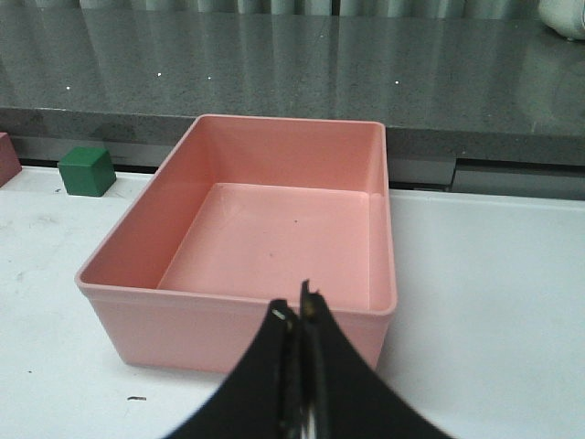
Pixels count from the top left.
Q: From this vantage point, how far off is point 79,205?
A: 0.597 m
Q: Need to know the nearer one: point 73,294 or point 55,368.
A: point 55,368
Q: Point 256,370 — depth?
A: 0.080 m
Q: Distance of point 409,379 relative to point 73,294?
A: 0.337 m
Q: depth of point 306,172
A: 0.598 m
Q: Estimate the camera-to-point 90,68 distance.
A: 0.762 m
